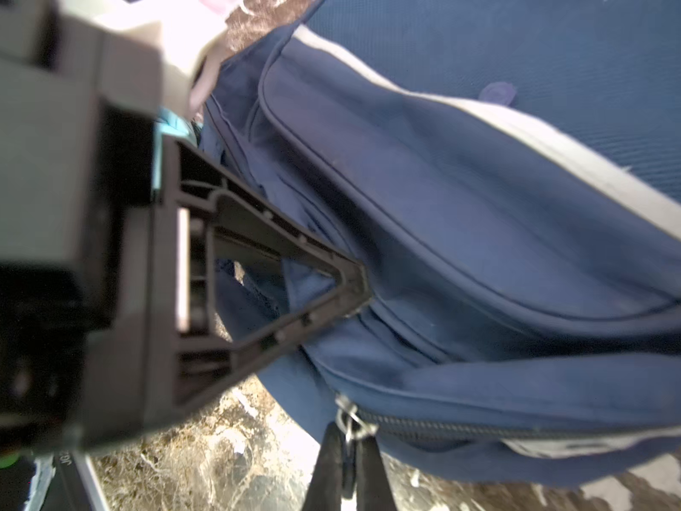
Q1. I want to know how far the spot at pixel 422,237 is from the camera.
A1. Approx. 9.6 centimetres

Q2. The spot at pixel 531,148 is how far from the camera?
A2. Approx. 8.5 centimetres

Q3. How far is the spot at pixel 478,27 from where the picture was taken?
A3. Approx. 13.2 centimetres

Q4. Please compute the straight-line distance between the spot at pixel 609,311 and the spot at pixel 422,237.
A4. Approx. 5.2 centimetres

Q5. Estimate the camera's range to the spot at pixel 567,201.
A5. Approx. 7.9 centimetres

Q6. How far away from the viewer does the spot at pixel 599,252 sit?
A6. Approx. 7.6 centimetres

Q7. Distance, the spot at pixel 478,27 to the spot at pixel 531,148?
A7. Approx. 8.4 centimetres

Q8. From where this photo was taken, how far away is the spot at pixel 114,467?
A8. Approx. 20.8 centimetres

